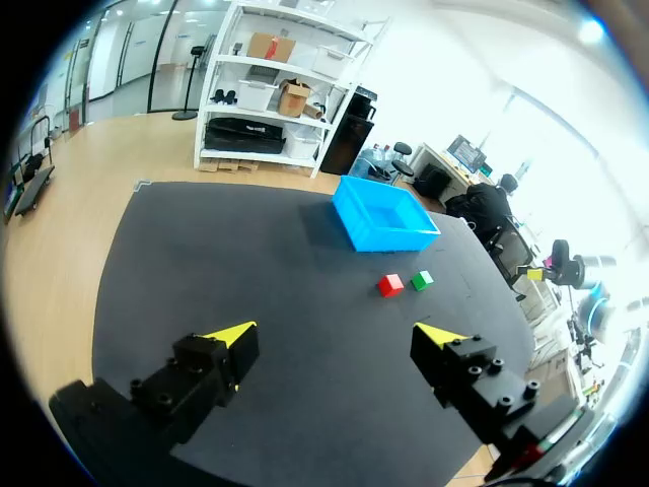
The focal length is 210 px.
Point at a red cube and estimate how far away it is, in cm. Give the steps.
Location: (390, 285)
Endpoints: (379, 291), (401, 280)
Size in the image = sqrt((401 - 379)^2 + (291 - 280)^2) = 25 px
Real size: about 4.4 cm
Depth = focal length * real size / size in the image = 210 * 4.4 / 25 = 37.0 cm
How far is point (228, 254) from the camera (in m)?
0.29
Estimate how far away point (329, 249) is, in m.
0.39
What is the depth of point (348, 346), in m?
0.27
